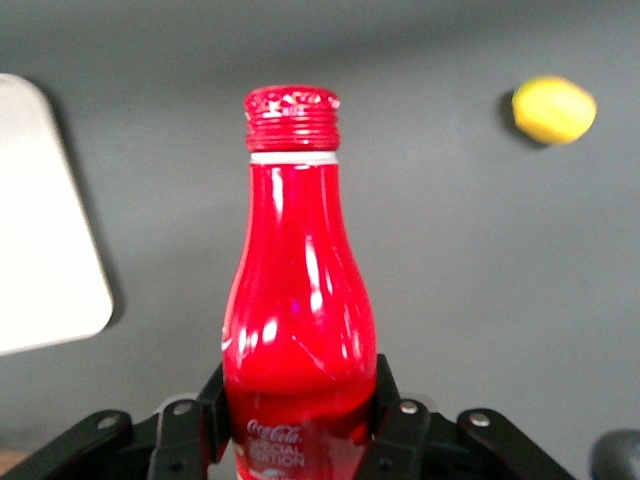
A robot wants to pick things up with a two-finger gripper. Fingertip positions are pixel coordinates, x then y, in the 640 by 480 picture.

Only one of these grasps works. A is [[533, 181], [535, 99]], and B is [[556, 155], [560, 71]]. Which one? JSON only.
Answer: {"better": "B", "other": "finger_hits_object"}

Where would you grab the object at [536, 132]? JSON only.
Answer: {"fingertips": [[525, 144], [563, 78]]}

